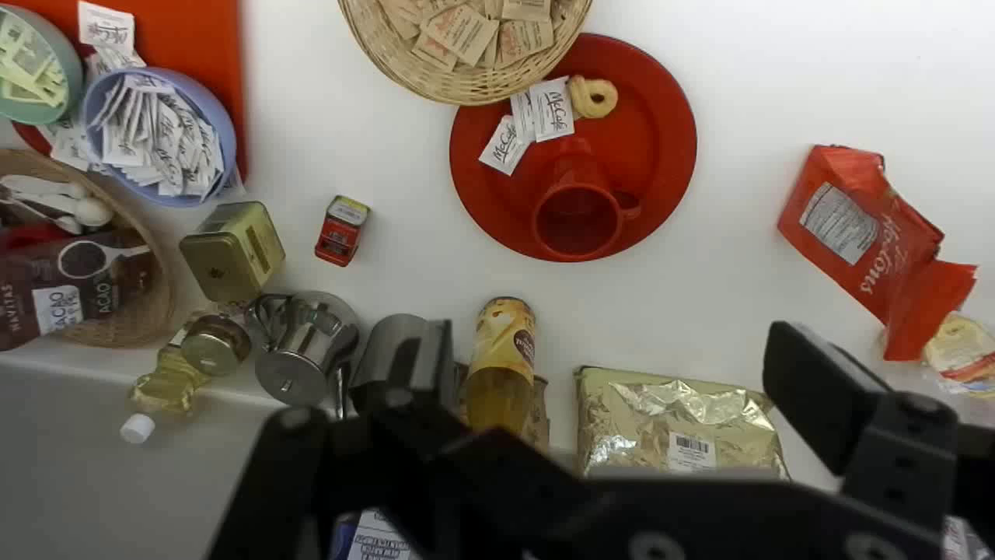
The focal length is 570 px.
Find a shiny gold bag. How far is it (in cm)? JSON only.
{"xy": [677, 416], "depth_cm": 75.9}
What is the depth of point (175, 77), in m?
0.565
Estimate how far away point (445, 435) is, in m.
0.104
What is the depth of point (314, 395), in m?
0.736
